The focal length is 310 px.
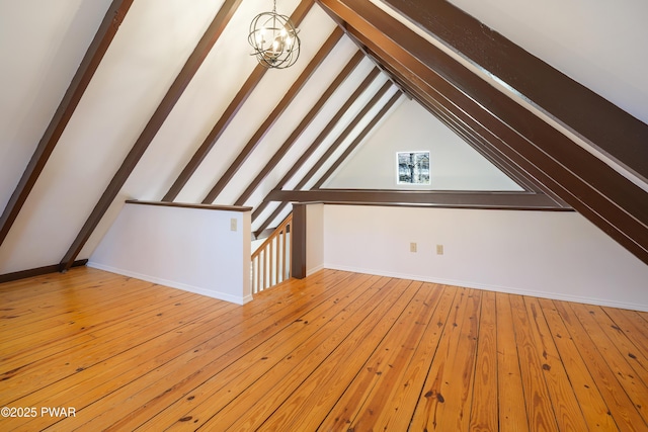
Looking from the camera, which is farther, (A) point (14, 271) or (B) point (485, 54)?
(A) point (14, 271)

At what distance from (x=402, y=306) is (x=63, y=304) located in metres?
3.40

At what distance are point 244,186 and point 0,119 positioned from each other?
3.23 meters

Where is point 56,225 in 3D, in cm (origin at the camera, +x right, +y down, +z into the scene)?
(-304, 10, 352)

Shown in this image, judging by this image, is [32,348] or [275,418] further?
[32,348]

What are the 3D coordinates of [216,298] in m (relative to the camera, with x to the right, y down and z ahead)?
(-1.13, 0.87, 3.25)

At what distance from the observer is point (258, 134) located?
4191 mm

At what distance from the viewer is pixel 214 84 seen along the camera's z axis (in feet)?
10.6

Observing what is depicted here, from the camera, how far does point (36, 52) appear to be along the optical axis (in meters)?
2.13

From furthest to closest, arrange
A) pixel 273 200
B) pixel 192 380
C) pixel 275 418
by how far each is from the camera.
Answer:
pixel 273 200 → pixel 192 380 → pixel 275 418

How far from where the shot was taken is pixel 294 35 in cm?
247

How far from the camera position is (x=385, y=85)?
18.5ft

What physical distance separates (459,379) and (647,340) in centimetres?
179

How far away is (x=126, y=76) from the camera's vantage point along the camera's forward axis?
2594mm

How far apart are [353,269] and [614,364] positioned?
2.74 meters

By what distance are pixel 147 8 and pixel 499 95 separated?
2582mm

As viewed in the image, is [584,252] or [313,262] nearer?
[584,252]

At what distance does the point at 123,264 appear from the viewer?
4.11 meters

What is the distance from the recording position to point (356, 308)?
3055 mm

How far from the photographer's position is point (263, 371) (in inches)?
78.3

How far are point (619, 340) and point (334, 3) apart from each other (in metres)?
3.42

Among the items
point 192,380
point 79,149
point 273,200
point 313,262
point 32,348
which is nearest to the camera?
point 192,380

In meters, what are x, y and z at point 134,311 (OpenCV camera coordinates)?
(-1.81, 0.91, 2.96)
